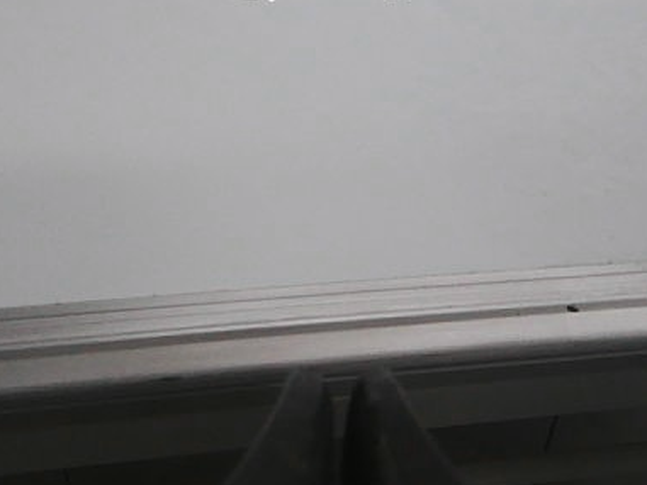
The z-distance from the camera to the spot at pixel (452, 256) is 19.5 cm.
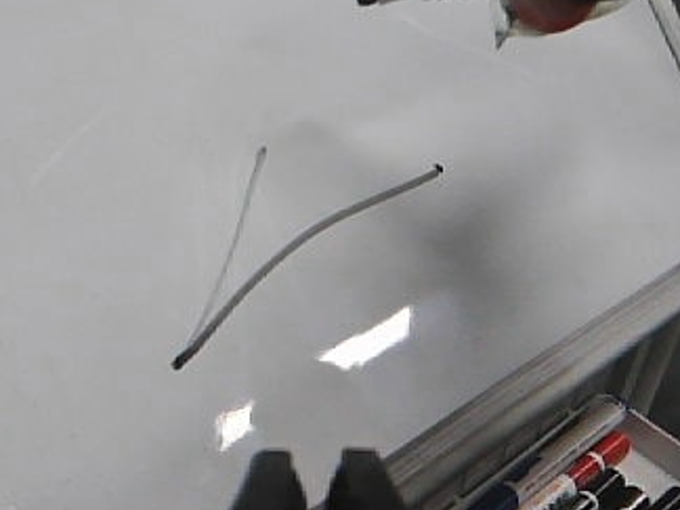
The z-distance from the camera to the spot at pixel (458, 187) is 42.6 cm.
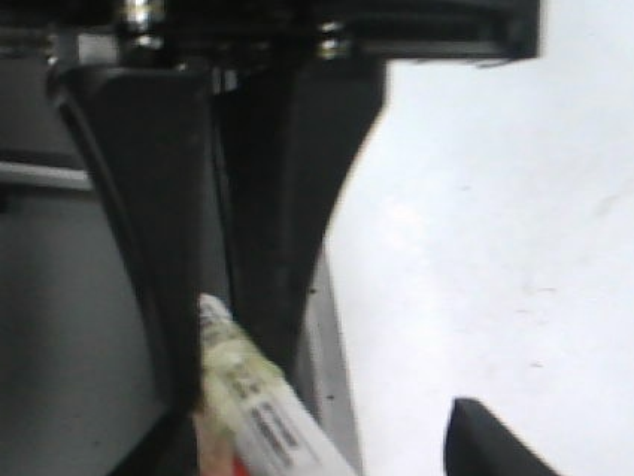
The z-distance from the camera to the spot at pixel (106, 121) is 12.5 cm.
